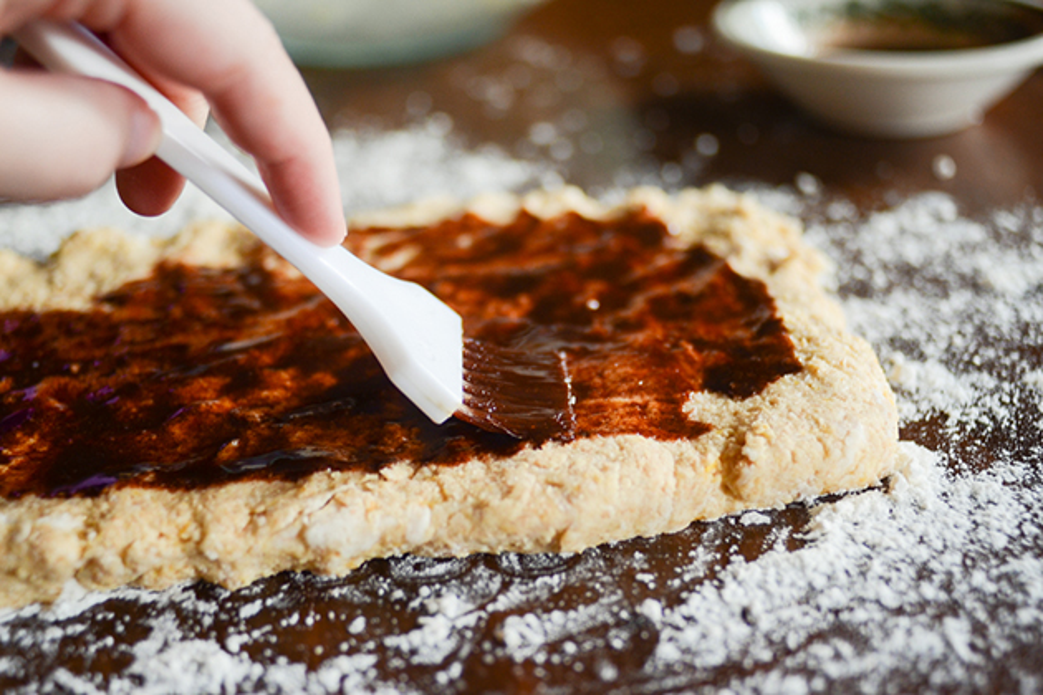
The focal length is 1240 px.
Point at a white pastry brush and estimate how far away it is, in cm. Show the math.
Location: (343, 275)
Endpoints: (25, 27), (567, 434)
Span in the image = sqrt((567 - 25)^2 + (434 - 27)^2) = 678 px
Actual span ≈ 15.3 cm
Depth = focal length * actual span / span in the image = 1240 * 15.3 / 678 = 28.0 cm
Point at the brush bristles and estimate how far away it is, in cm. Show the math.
Location: (517, 391)
Endpoints: (464, 366), (573, 417)
Span in the image = sqrt((573 - 464)^2 + (417 - 366)^2) = 120 px
Actual span ≈ 2.8 cm
Depth = focal length * actual span / span in the image = 1240 * 2.8 / 120 = 28.9 cm
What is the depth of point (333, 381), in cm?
30.1
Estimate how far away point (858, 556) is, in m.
0.28
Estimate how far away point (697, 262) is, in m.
0.34
